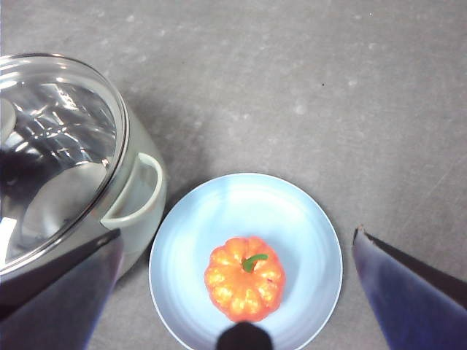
### Work out how far the blue plate is from the camera's viewpoint. (in meters)
approx. 0.380m

### the orange-red pumpkin, width
(in meters)
approx. 0.071m

### Estimate depth: the orange-red pumpkin. (in meters)
approx. 0.299m

### Not the pixel distance, the real one: how far is the blue plate at [291, 211] from the orange-red pumpkin at [244, 281], in meters?
approx. 0.112m

